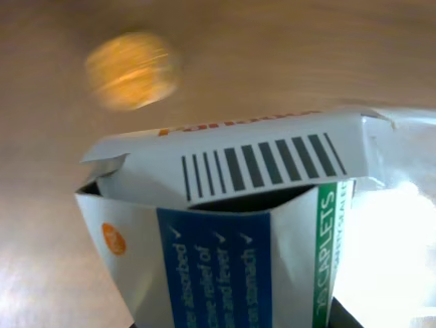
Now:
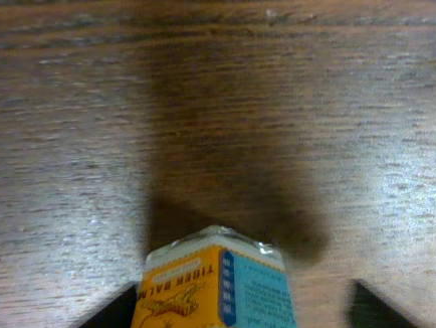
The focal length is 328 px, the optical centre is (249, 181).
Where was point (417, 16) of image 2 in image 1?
out of view
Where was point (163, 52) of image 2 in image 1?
out of view
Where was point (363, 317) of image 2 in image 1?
on the gripper
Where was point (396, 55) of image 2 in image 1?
out of view
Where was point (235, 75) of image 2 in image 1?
out of view
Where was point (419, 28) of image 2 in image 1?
out of view
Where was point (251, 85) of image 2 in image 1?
out of view
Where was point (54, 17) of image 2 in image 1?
out of view
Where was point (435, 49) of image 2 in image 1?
out of view
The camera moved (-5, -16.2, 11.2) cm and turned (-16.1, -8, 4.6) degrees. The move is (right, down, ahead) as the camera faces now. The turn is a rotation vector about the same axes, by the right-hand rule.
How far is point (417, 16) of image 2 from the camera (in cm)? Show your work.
In image 1: out of view, so can't triangulate
Depth ≈ 6.4 cm
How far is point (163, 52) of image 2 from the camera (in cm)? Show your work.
In image 1: out of view, so can't triangulate
Depth ≈ 6.5 cm
